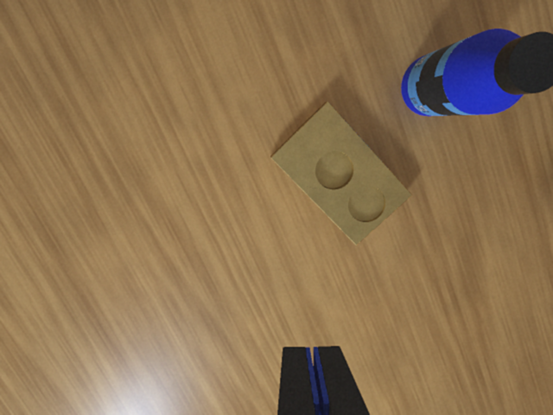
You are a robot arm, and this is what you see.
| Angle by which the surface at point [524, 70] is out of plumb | 90 degrees |
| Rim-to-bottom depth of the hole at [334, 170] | 0.008 meters |
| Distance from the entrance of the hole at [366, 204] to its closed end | 0.004 meters |
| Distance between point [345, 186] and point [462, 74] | 0.125 meters |
